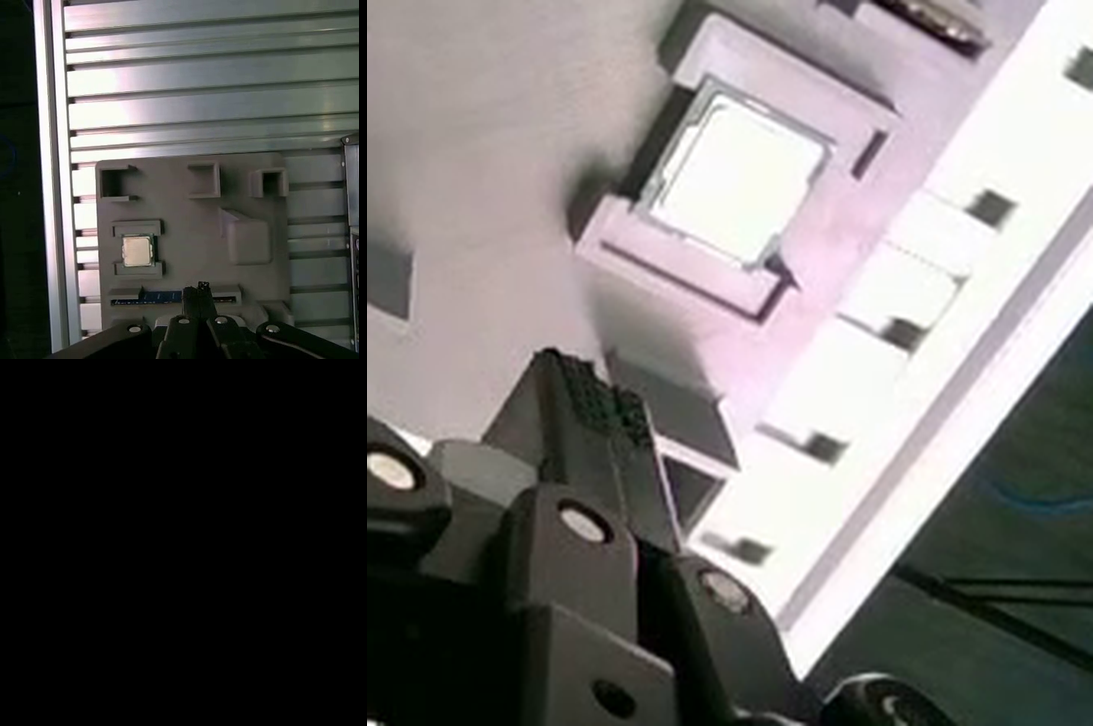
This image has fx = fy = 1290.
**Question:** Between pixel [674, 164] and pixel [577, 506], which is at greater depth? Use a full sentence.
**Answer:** When pixel [674, 164] and pixel [577, 506] are compared by camera distance, the farther is pixel [674, 164].

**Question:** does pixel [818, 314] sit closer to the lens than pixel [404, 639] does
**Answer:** No

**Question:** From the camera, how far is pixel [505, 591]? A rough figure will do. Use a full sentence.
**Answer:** The distance between the camera and pixel [505, 591] comes out to 11 cm.

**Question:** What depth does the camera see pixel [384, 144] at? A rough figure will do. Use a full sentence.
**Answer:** From the viewpoint of this photo, pixel [384, 144] is 32 cm away.

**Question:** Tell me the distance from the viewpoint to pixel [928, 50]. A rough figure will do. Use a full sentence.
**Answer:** The camera depth at pixel [928, 50] is 31 cm.

